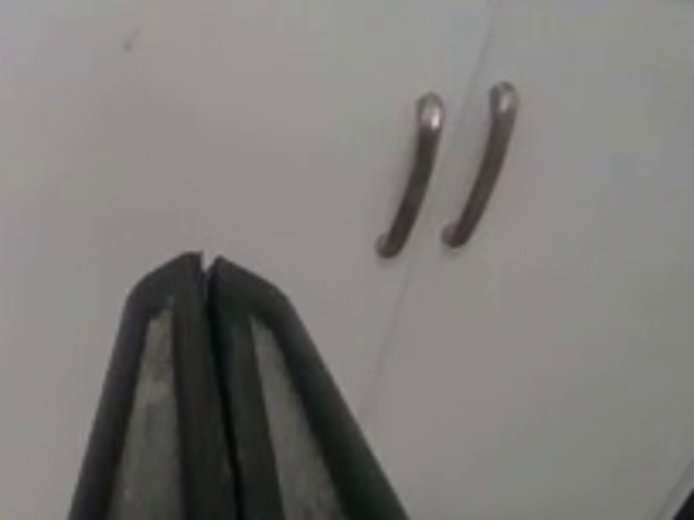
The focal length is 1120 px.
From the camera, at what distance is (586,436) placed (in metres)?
0.676

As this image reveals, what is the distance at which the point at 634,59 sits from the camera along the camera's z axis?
20.17 inches

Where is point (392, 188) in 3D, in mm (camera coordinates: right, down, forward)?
(17, -32, 514)

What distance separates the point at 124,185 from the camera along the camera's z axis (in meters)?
0.472

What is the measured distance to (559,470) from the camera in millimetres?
690

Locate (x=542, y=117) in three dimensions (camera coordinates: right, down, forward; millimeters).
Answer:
(81, -62, 518)

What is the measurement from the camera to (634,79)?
51.9 centimetres

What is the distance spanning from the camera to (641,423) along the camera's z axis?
678mm

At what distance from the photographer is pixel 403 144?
50.0cm

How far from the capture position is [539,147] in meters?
0.527

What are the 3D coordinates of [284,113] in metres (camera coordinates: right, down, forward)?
(-0.029, -0.061, 0.473)

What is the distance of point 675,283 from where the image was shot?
0.609 m
